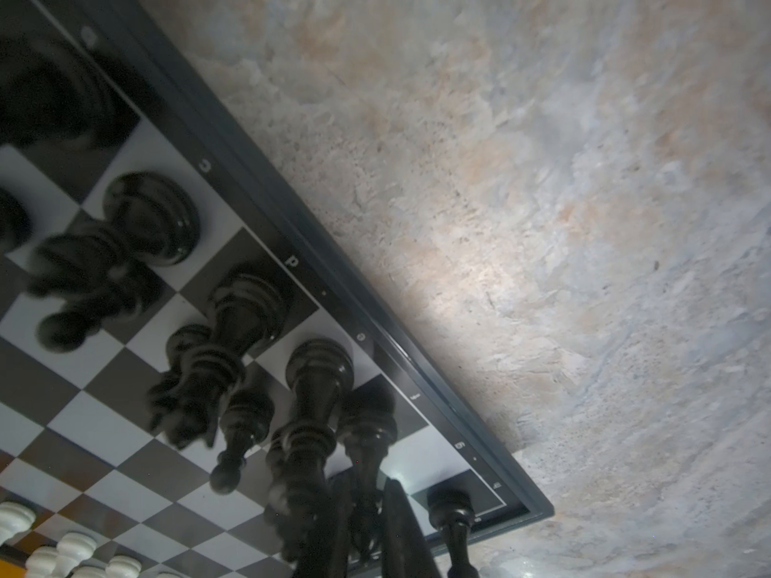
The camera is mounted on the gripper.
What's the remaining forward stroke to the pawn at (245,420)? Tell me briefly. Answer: The approach-axis offset between the TCP and the pawn at (245,420) is 1.6 centimeters.
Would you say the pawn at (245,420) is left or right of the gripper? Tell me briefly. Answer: To bring the tool in line with the pawn at (245,420), nudge it left.
